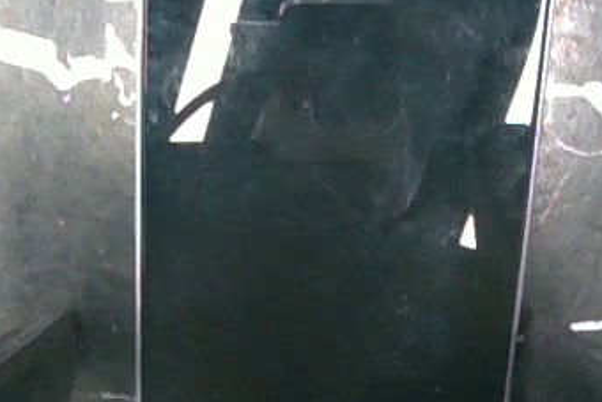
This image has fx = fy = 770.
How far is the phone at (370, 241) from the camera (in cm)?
14.8
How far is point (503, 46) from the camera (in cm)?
14.0
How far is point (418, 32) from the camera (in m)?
0.139
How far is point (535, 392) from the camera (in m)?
0.143
